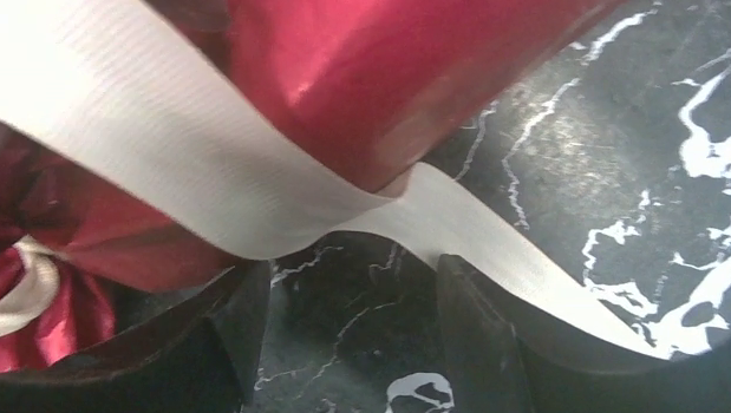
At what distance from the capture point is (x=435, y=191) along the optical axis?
145mm

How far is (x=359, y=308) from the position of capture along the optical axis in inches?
6.38

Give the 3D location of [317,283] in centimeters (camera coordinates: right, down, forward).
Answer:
(-1.5, 2.4, 16.3)

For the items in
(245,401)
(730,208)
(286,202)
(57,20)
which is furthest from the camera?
(730,208)

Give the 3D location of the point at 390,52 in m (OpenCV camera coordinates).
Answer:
(0.003, -0.022, 0.071)

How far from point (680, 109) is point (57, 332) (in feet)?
0.577

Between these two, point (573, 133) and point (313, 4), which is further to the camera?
point (573, 133)

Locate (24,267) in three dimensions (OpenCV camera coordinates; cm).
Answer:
(-8.7, 1.6, 12.9)

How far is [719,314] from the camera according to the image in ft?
0.475

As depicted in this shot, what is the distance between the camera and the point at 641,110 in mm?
138

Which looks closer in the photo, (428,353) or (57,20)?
(57,20)

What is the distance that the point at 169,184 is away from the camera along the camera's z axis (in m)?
0.073

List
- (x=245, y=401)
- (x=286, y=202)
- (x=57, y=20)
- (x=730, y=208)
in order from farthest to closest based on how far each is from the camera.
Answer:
(x=730, y=208), (x=245, y=401), (x=286, y=202), (x=57, y=20)

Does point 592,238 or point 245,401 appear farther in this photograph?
point 592,238

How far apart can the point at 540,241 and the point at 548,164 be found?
0.022 meters

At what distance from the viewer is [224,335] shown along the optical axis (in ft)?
0.322

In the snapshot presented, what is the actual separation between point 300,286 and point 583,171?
0.300 ft

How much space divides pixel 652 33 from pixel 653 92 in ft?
0.051

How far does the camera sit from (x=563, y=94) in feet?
0.462

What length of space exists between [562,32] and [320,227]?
0.052 meters

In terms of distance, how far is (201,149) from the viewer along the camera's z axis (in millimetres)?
71

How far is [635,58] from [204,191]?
0.392ft

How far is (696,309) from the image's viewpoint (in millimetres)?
146
